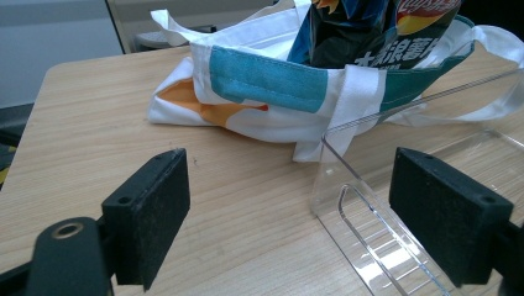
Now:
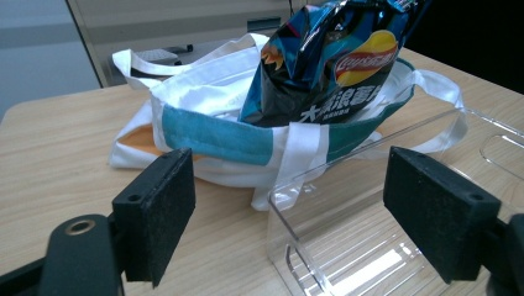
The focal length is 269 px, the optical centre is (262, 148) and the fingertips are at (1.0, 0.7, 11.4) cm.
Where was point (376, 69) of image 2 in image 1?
[438, 16]
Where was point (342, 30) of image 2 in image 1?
out of view
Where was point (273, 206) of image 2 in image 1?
[328, 146]
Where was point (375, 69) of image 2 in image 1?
[437, 16]
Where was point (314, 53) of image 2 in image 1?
out of view
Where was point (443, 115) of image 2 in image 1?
[504, 75]
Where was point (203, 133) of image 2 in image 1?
[253, 75]
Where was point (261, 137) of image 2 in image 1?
[315, 79]
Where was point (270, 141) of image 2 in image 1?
[324, 83]
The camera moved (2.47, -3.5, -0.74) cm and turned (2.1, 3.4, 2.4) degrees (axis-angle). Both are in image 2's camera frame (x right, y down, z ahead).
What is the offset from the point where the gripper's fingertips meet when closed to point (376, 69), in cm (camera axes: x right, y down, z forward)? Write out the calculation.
Match in image 1: (438, 16)
Lens distortion: small
Corrected for the turn = (438, 16) rotated by (-2.1, -3.4, -2.4) degrees = (408, 26)
Disparity in y = 26 - 69 = -43 px
Pixels from centre = 26 - 148 = -122 px
Depth = (focal length × move down - pixels from centre × move ahead) / disparity = (269 × (-3.5) - (-122) × (-0.74)) / (-43) = (-941.5 - 90.28) / (-43) = -1031.78 / (-43) = 24.0 cm
Right of the camera = (x - centre x) × depth / focal length = (376 - 262) × 24.0 / 269 = 10.2 cm
Down from the camera = (y - centre y) × depth / focal length = (69 - 148) × 24.0 / 269 = -7.0 cm
Offset = (right, down, depth) - fingertips = (10.2, -7.0, 24.0) - (1.0, 0.7, 11.4) = (9.2, -7.7, 12.6) cm
Is that point where the fingertips would close? no
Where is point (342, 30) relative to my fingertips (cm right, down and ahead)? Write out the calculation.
Match in image 1: out of view, so can't triangulate
Depth by eye ≈ 18.1 cm
Right of the camera = (x - centre x) × depth / focal length = (342 - 262) × 18.1 / 269 = 5.4 cm
Down from the camera = (y - centre y) × depth / focal length = (30 - 148) × 18.1 / 269 = -7.9 cm
Offset = (right, down, depth) - fingertips = (5.4, -7.9, 18.1) - (1.0, 0.7, 11.4) = (4.4, -8.6, 6.7) cm
Is that point where the fingertips would close? no
